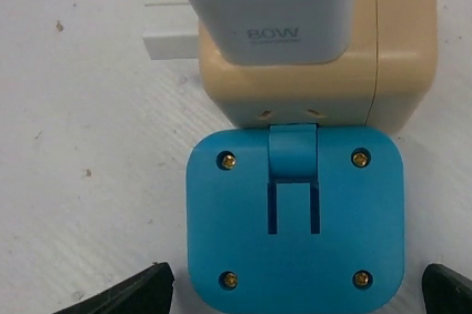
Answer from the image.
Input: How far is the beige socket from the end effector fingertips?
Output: 73 mm
